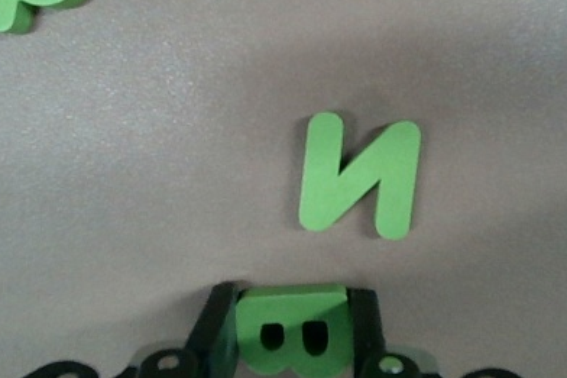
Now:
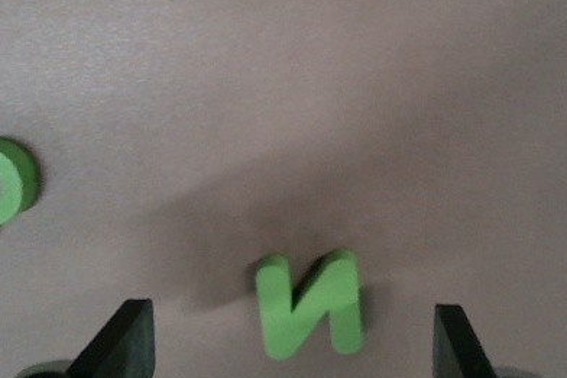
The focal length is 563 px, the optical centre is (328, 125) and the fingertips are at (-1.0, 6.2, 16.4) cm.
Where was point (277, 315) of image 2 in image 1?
[321, 175]
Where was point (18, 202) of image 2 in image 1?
out of view
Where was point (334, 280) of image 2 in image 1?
[395, 144]
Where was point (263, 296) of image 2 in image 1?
[312, 147]
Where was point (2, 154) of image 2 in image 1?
out of view
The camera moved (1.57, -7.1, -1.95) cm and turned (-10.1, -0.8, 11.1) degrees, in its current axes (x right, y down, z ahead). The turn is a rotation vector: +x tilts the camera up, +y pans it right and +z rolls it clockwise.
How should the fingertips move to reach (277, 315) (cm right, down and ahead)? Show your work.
Match in image 1: (321, 175)
Lens distortion: small
Without the rotation = (321, 175) rotated by (10.1, 0.8, -11.1) degrees = (329, 76)
Shift in y = 76 - 315 = -239 px
Pixels from centre = 76 - 125 = -49 px
Depth = (focal length * move down - pixels from centre * move ahead) / shift = (563 * (-7.1) - (-49) * (-1.95)) / (-239) = (-3997.3 - 95.55) / (-239) = -4092.85 / (-239) = 17.1 cm
Right of the camera = (x - centre x) * depth / focal length = (277 - 328) * 17.1 / 563 = -1.5 cm
Down from the camera = (y - centre y) * depth / focal length = (315 - 125) * 17.1 / 563 = 5.8 cm
From the fingertips = (right, down, depth) - fingertips = (-1.5, 5.8, 17.1) - (-1.0, 6.2, 16.4) = (-0.5, -0.4, 0.7) cm
Between the fingers? maybe
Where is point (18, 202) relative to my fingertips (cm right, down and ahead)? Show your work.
Match in image 1: out of view, so can't triangulate
Depth: about 15.9 cm
Right of the camera = (x - centre x) * depth / focal length = (18 - 328) * 15.9 / 563 = -8.8 cm
Down from the camera = (y - centre y) * depth / focal length = (202 - 125) * 15.9 / 563 = 2.2 cm
From the fingertips = (right, down, depth) - fingertips = (-8.8, 2.2, 15.9) - (-1.0, 6.2, 16.4) = (-7.8, -4.0, -0.5) cm
Between the fingers? no
